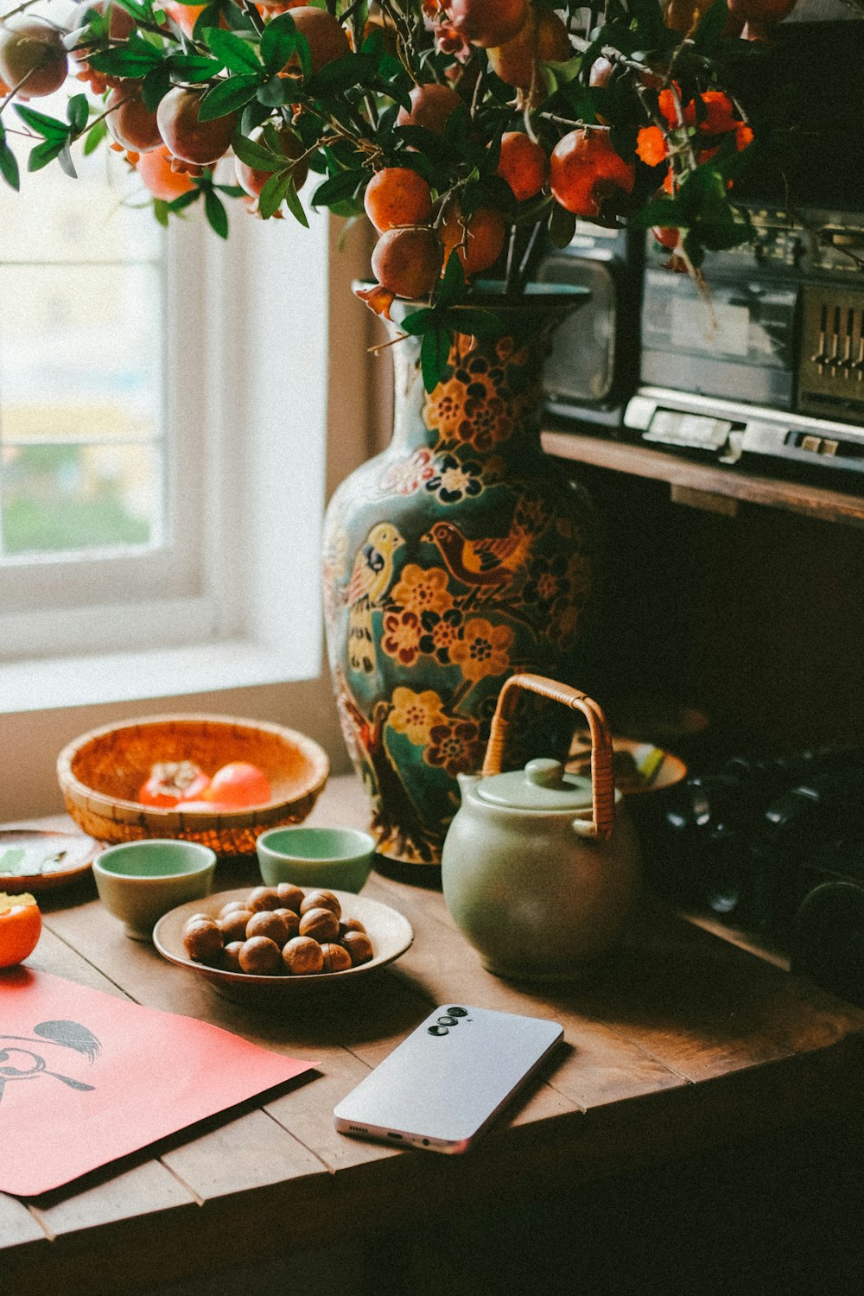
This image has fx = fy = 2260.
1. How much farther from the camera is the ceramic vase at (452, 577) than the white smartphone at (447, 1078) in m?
around 0.21 metres
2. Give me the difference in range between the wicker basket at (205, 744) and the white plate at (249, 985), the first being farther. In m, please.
around 0.35 metres
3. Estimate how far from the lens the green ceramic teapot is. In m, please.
around 1.39 metres
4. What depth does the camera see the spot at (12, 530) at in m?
around 1.94 metres
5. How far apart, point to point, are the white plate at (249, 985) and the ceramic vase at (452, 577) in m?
around 0.31 metres
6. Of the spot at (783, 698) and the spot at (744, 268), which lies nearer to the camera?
the spot at (744, 268)
